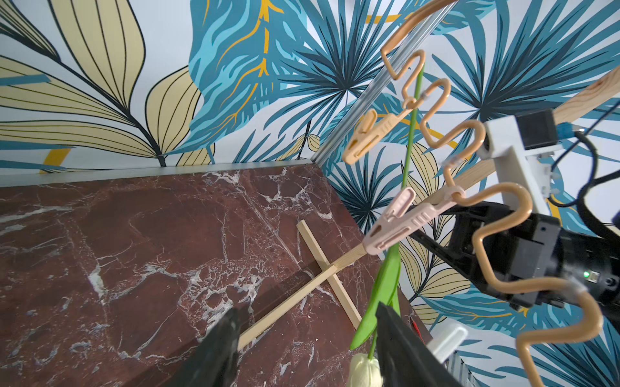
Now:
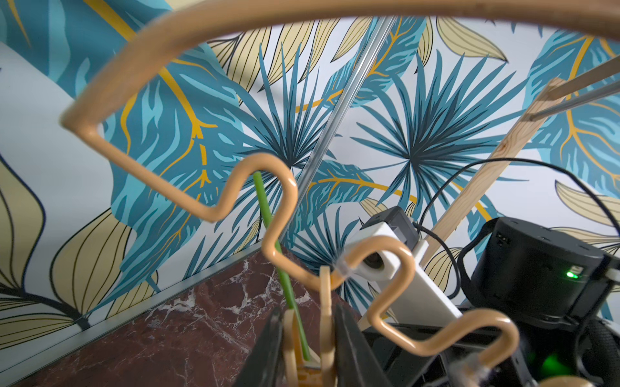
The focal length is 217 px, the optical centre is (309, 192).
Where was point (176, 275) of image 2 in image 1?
[228, 156]
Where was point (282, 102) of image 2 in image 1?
[353, 4]
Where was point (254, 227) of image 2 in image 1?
[298, 142]
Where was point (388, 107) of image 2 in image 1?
[477, 41]
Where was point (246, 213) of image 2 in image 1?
[293, 123]
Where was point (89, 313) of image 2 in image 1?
[166, 155]
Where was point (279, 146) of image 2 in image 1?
[339, 60]
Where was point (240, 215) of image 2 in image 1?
[288, 123]
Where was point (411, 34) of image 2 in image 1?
out of view
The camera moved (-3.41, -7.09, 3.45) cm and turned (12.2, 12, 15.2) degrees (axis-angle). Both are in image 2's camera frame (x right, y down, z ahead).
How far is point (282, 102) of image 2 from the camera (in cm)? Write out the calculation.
Same point in image 1: (353, 4)
Lens distortion: small, but non-square pixels can throw off triangulation
Estimated depth ≈ 46.6 cm
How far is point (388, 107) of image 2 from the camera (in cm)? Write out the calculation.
Same point in image 1: (477, 41)
Lens distortion: small, but non-square pixels can throw off triangulation
Estimated depth ≈ 64.0 cm
